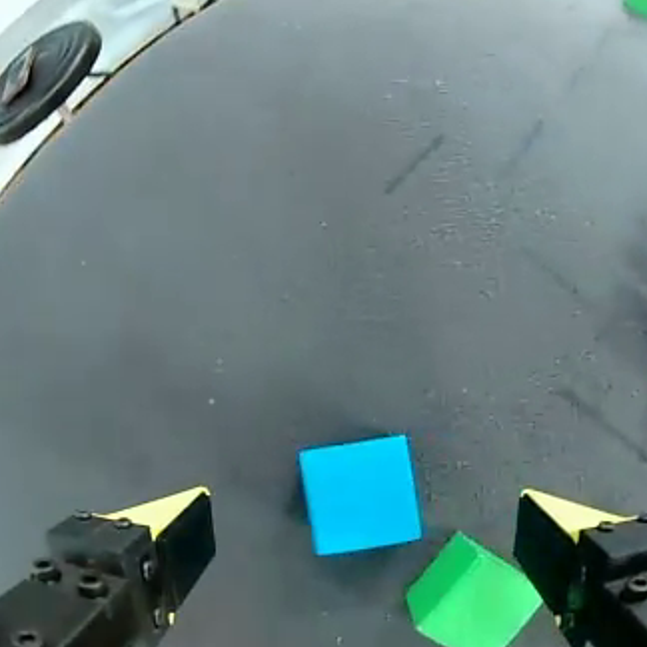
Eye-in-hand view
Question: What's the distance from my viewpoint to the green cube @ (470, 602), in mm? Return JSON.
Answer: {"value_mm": 103}

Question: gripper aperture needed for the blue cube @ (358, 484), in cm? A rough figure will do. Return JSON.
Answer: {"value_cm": 3}

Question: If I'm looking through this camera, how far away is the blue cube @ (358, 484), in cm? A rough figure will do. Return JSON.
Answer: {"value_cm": 11}

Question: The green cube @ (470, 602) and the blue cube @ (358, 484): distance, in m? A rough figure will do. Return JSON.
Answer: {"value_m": 0.05}

